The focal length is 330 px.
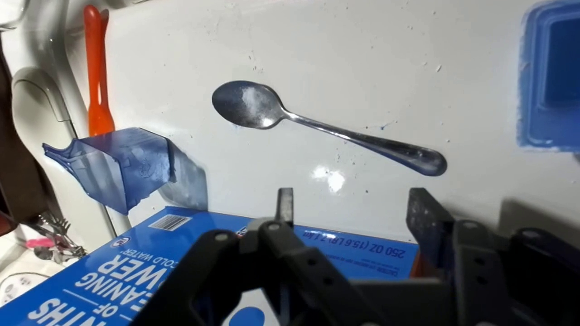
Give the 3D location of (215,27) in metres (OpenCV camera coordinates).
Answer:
(-0.062, -0.112, 0.269)

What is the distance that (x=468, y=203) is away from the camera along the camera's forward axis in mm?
222

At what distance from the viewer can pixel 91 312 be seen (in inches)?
9.24

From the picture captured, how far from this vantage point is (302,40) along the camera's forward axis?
236mm

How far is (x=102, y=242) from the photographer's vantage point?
51.4cm

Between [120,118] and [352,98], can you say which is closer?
[352,98]

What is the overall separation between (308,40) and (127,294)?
228mm

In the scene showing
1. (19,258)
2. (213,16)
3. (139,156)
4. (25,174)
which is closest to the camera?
(213,16)

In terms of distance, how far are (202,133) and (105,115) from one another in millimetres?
145

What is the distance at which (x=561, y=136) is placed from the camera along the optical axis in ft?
0.56

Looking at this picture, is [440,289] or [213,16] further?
[213,16]

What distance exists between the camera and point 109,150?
30.6 cm

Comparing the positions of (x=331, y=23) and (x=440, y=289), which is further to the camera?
(x=331, y=23)

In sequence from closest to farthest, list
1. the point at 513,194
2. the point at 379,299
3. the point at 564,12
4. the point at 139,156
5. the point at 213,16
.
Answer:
the point at 379,299 < the point at 564,12 < the point at 513,194 < the point at 213,16 < the point at 139,156

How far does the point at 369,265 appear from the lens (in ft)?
0.79

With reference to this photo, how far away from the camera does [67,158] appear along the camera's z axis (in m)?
0.34

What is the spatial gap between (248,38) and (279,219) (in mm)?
178

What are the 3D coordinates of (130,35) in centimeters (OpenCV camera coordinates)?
(-15.7, -12.6, 32.3)

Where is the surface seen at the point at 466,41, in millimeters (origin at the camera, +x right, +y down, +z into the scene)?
(98, -69, 187)

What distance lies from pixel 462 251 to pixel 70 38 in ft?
1.45

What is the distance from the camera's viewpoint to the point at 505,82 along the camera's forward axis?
0.18m

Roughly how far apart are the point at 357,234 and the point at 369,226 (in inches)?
0.59

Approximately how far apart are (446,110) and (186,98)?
22.9 centimetres
